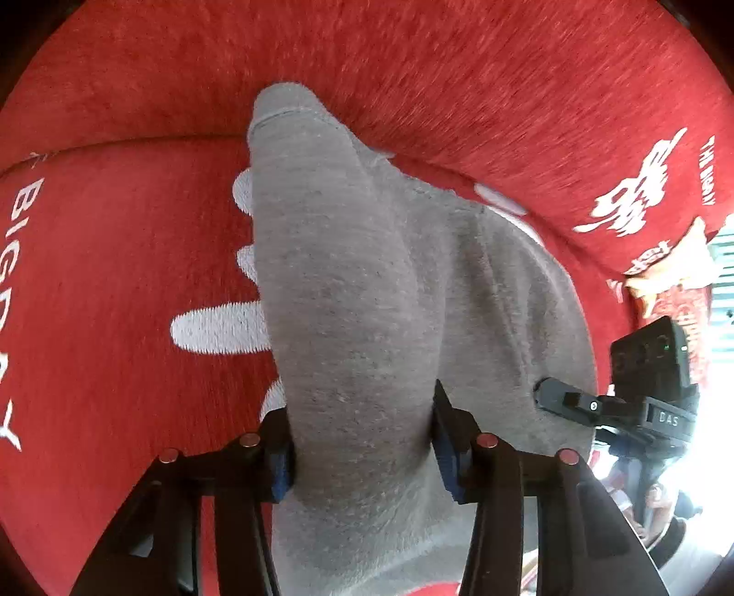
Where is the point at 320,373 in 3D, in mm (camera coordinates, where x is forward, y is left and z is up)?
(89, 15, -21)

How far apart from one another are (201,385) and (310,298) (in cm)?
9.4

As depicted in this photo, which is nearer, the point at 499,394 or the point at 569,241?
the point at 499,394

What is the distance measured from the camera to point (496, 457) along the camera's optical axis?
6.8 centimetres

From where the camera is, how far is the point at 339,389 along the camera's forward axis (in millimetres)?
88

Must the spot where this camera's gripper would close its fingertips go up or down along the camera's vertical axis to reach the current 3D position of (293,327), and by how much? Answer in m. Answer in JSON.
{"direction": "up", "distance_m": 0.029}

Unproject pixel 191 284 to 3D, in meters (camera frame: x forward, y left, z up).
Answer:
(0.139, 0.102, 0.015)

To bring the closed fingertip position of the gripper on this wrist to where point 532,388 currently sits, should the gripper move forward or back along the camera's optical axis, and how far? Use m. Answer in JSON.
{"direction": "forward", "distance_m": 0.038}

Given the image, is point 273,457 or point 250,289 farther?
point 250,289

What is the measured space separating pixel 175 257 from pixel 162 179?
6.1 cm

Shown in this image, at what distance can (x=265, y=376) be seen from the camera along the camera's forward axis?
5.89 inches

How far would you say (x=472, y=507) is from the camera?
0.13m

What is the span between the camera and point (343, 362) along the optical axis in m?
0.09

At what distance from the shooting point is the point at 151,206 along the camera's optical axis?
132 millimetres

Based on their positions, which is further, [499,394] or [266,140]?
[499,394]

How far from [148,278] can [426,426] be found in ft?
0.54

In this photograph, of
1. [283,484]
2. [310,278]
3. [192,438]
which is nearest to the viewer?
[283,484]

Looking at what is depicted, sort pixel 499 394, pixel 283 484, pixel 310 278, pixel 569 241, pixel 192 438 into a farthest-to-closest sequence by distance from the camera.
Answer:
1. pixel 569 241
2. pixel 499 394
3. pixel 192 438
4. pixel 310 278
5. pixel 283 484

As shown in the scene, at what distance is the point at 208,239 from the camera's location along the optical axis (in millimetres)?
147

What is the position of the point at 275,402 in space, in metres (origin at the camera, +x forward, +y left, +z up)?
(0.149, 0.053, -0.053)

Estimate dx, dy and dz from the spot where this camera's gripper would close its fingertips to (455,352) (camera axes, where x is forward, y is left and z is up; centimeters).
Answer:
(3.6, -5.4, 0.9)

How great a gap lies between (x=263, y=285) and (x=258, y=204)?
0.03 metres

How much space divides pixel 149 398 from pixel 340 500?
11.7 cm

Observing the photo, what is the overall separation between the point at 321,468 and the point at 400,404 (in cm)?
3.5

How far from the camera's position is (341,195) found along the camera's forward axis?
0.10 metres

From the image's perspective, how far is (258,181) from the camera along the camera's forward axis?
104mm

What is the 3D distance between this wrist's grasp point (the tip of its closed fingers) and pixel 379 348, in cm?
4.4
